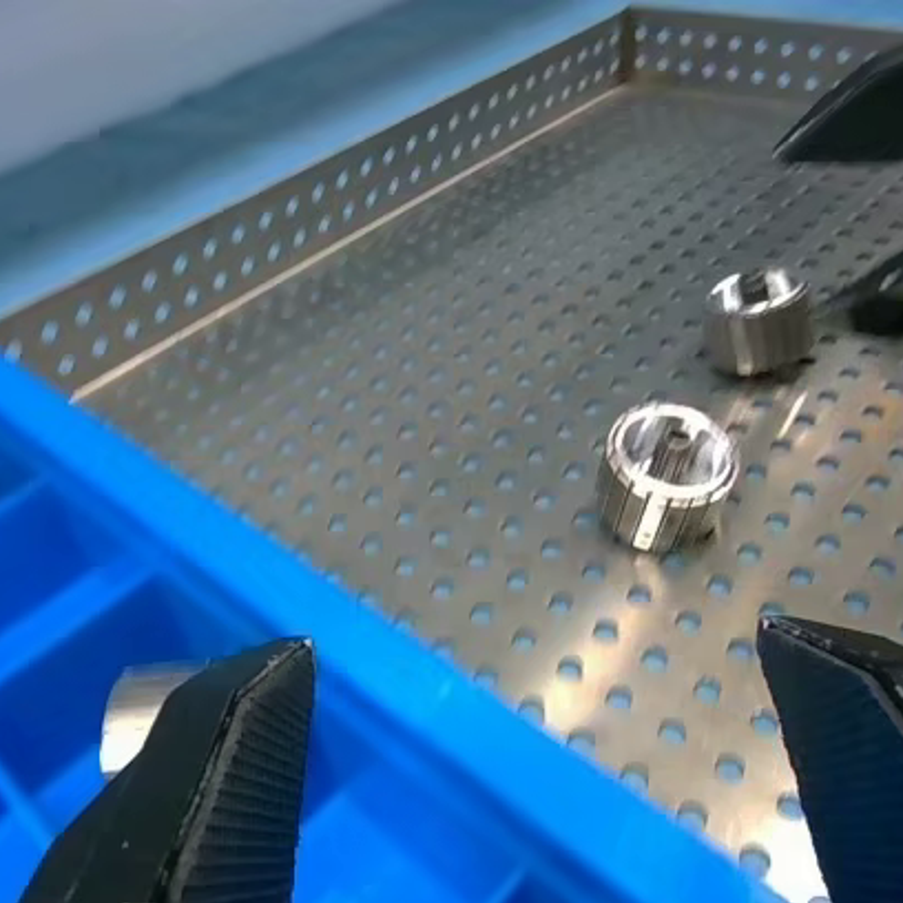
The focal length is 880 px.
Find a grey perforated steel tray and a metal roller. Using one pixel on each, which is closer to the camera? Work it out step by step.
Grey perforated steel tray: pixel (392, 353), depth ≈ 37.8 cm
Metal roller: pixel (667, 474), depth ≈ 27.1 cm
Depths: 27.1 < 37.8
Answer: metal roller
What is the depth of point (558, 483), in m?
0.303
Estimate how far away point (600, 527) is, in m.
0.285
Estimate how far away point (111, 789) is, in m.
0.072
